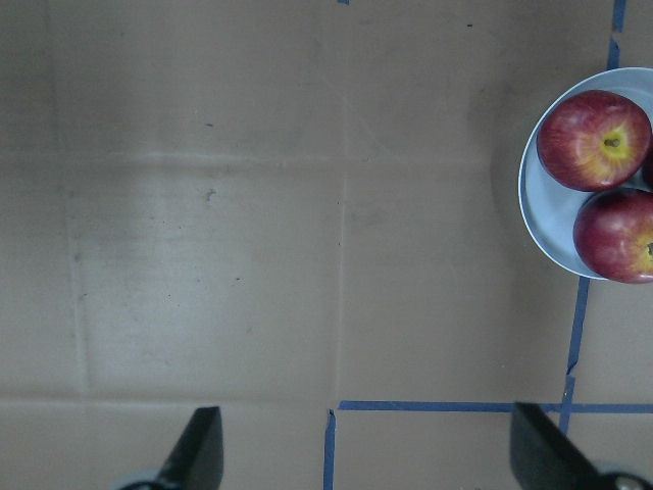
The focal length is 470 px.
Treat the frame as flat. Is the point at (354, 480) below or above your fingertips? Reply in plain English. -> The point at (354, 480) appears below the fingertips in the frame.
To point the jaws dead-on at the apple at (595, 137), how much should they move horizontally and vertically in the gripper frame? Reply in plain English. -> Just 7.3 inches to the right and 4.7 inches up.
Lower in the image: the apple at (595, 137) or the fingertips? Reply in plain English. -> The fingertips are lower in the image.
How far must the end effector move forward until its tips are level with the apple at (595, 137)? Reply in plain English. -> It's 8.1 inches.
